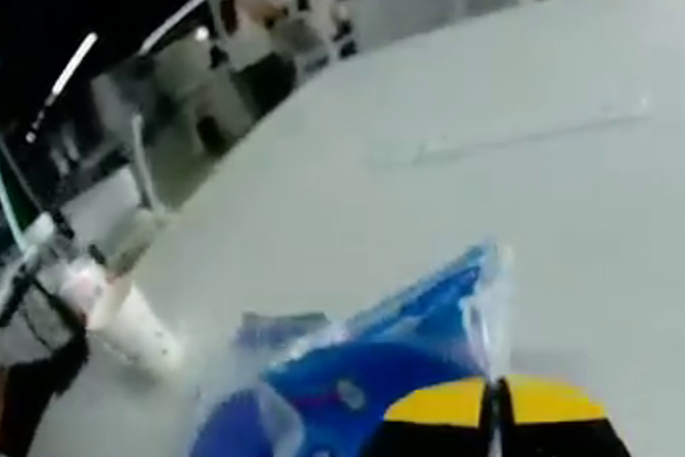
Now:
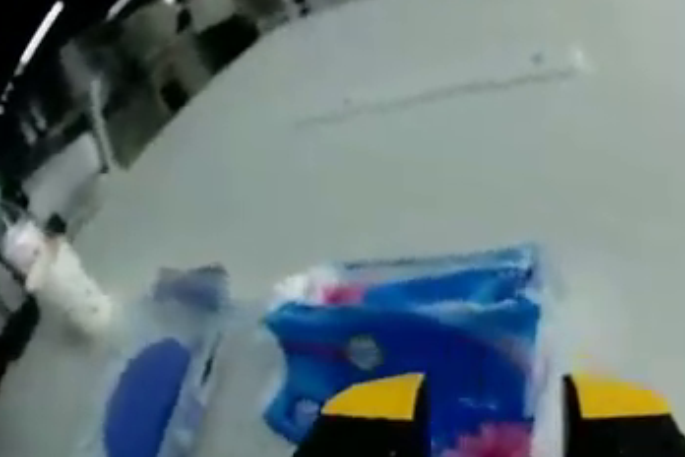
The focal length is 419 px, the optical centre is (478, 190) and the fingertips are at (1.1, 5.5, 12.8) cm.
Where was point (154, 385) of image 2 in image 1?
[248, 433]
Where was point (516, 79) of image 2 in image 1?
[584, 127]
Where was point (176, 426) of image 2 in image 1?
out of view
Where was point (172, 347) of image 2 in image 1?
[269, 395]
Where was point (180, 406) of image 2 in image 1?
out of view
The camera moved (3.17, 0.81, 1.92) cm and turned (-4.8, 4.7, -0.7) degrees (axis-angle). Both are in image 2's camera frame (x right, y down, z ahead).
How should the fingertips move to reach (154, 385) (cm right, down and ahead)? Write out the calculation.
In image 1: (248, 433)
Lens distortion: too large to triangulate
Depth ≈ 18.0 cm
Right of the camera ≈ -20.2 cm
Down from the camera ≈ 12.1 cm
Offset = (right, down, depth) - fingertips = (-20.2, 12.1, 18.0) - (1.1, 5.5, 12.8) = (-21.3, 6.6, 5.2) cm
Between the fingers? no
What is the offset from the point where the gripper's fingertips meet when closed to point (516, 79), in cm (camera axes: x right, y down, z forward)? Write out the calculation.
In image 1: (584, 127)
Lens distortion: small
With the camera's turn undone = (584, 127) rotated by (4.8, -4.7, 0.7) degrees = (550, 93)
Parallax in x = 550 - 516 = 34 px
Pixels from centre = 550 - 478 = 72 px
Depth = (focal length × move right - pixels from centre × move ahead) / parallax = (419 × 3.17 - 72 × 1.92) / 34 = (1328.23 - 138.24) / 34 = 1189.99 / 34 = 35.0 cm
Right of the camera ≈ 3.2 cm
Down from the camera ≈ -9.5 cm
Offset = (right, down, depth) - fingertips = (3.2, -9.5, 35.0) - (1.1, 5.5, 12.8) = (2.1, -15.0, 22.2) cm
Between the fingers? no
